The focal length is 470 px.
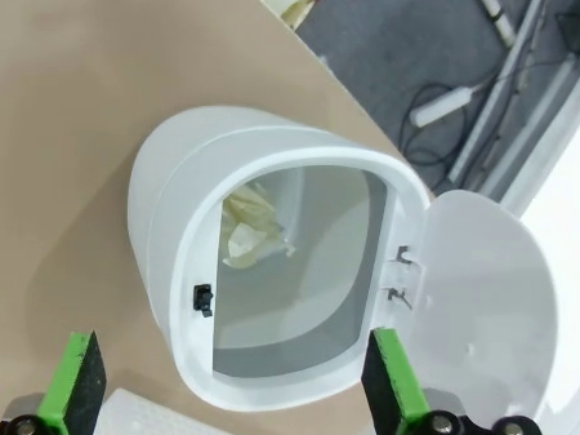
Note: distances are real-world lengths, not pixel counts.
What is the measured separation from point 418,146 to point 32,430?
158.0cm

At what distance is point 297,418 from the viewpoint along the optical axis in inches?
17.09

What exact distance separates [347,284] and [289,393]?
80 mm

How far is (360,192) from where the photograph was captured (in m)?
0.265

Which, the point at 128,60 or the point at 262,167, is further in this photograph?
the point at 128,60

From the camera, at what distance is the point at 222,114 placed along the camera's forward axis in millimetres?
259

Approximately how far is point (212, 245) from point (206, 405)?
0.822ft

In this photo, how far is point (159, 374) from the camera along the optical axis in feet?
1.146

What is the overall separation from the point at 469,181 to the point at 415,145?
338mm

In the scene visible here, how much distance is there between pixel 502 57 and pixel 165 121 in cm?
170.5

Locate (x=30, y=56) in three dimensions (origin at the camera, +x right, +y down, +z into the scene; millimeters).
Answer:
(-152, -96, 235)

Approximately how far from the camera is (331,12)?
1262 millimetres

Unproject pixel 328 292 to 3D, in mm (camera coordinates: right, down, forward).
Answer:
(24, 47, 292)

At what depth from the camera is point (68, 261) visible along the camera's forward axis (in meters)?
0.288

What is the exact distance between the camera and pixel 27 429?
0.086 m

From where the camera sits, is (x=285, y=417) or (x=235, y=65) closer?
(x=235, y=65)

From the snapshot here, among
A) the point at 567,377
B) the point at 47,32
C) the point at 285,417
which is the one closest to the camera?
the point at 47,32

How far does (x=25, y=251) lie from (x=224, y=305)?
0.153 metres

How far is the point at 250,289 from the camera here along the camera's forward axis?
1.168 ft

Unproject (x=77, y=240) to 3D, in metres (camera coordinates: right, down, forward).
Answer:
(-0.139, 0.016, 0.286)

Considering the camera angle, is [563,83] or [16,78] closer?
[16,78]

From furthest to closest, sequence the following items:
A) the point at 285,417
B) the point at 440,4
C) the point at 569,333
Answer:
the point at 440,4
the point at 569,333
the point at 285,417

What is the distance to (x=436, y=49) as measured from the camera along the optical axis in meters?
1.464
